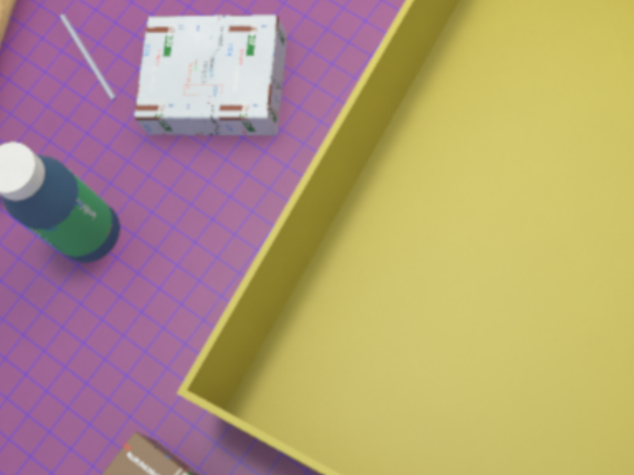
### Please tell me the depth of point 98,165 as seen from the camera. Reply in plain English.
The camera is 0.789 meters from point 98,165.

### What is the distance between the bottle seen at 53,203 and point 4,296, measured point to point? Reply in plain English.
About 0.114 meters, straight-line.

### If I'm looking through this camera, how far away is point 4,296? Reply in plain English.
It's roughly 0.773 meters from the lens.

